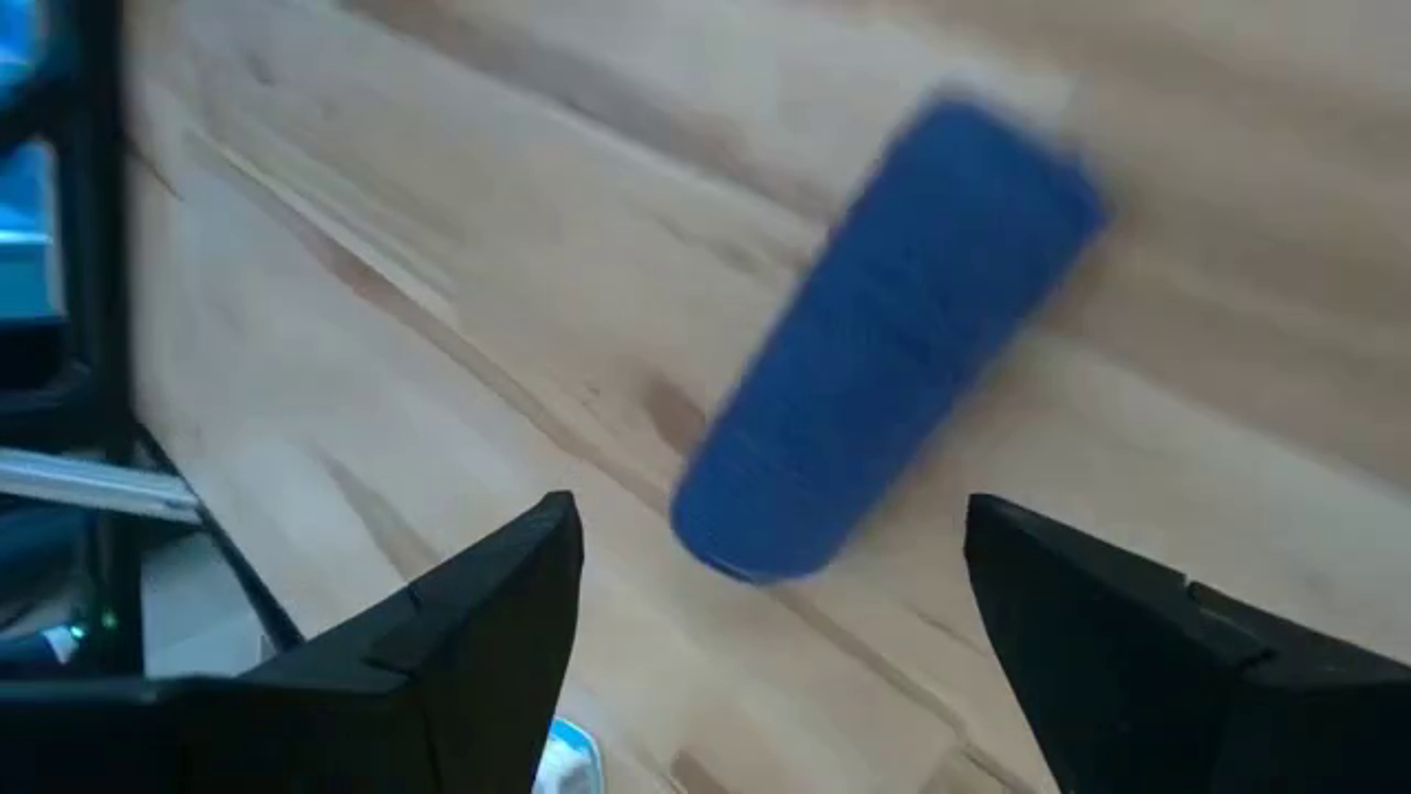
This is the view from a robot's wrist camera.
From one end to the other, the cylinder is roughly four inches.
